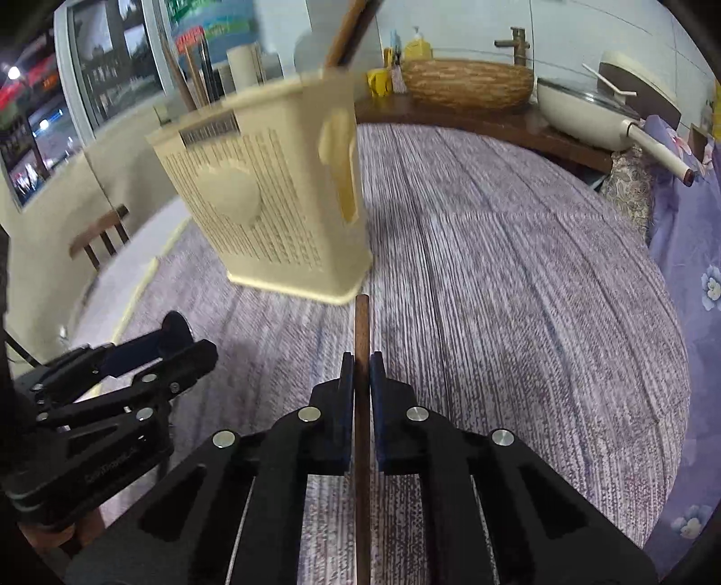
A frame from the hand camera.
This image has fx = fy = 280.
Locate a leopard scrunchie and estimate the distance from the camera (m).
I can't find the leopard scrunchie in this picture.
Which lies at the greater depth: point (359, 200) or point (556, 153)?
Point (556, 153).
Q: distance between point (379, 152) and point (587, 368)?
0.394 meters.
What's the depth to the wooden stick seen at (361, 342)?
0.125 meters.
